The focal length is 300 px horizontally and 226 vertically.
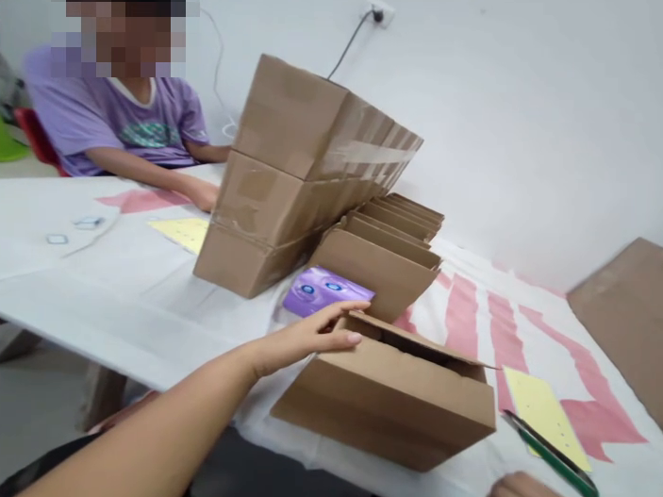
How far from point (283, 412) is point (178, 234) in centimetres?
48.5

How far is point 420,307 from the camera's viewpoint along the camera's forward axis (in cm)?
66.7

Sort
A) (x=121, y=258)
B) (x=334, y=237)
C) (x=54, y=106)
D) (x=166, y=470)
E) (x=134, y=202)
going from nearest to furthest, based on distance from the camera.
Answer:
(x=166, y=470), (x=334, y=237), (x=121, y=258), (x=134, y=202), (x=54, y=106)

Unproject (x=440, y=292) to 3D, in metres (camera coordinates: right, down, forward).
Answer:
(0.304, 0.160, 0.769)

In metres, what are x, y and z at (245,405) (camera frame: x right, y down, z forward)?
(-0.095, 0.240, 0.365)

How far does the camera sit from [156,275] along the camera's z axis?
54.2cm

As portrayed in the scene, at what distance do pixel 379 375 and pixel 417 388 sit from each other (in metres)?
0.043

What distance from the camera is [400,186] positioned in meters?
1.276

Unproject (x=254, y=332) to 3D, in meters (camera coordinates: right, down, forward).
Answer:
(-0.108, 0.164, 0.468)

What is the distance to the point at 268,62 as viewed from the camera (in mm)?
348

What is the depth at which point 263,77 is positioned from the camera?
14.00 inches

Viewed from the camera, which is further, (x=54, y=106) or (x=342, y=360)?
(x=54, y=106)

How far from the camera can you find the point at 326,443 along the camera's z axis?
0.336 m

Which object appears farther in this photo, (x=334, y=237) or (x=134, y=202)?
(x=134, y=202)

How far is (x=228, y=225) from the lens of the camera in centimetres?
48.3

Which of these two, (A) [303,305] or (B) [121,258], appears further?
(B) [121,258]

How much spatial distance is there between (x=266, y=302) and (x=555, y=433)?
57.7 cm

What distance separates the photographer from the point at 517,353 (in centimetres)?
61.2

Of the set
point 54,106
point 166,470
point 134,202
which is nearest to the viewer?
point 166,470

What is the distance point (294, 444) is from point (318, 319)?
0.183 metres

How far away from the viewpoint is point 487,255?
1245 millimetres

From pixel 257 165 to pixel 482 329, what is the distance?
668 millimetres

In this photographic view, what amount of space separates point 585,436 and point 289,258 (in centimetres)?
68.1
